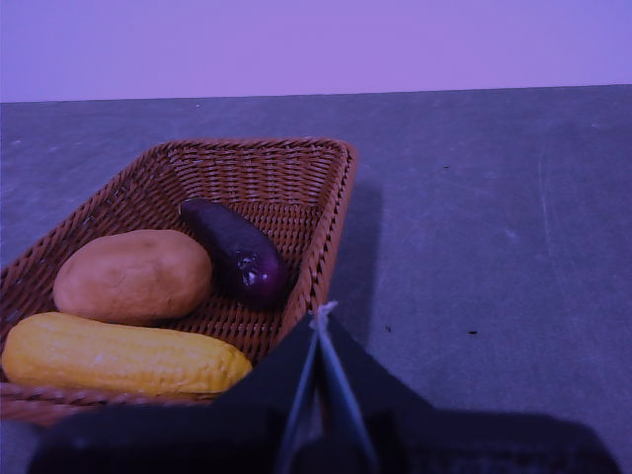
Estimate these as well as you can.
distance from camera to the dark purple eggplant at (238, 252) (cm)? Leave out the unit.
28.0

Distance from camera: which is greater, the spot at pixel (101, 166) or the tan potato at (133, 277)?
spot at pixel (101, 166)

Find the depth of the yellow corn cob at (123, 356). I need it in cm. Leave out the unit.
21.7

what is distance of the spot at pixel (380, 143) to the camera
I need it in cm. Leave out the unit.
54.0

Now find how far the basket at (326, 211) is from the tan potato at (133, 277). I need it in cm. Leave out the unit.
12.6

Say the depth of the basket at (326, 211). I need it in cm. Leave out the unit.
30.2

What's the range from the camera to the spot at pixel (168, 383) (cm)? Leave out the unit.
21.0

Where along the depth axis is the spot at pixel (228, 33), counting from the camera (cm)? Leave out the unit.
69.4

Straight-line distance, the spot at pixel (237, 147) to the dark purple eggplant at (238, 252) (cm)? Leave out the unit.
15.5

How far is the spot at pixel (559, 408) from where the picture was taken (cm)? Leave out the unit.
23.4

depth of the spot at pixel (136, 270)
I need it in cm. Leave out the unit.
25.0

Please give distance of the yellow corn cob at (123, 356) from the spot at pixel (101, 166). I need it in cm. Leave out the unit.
38.9

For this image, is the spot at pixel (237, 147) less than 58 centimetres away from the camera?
Yes

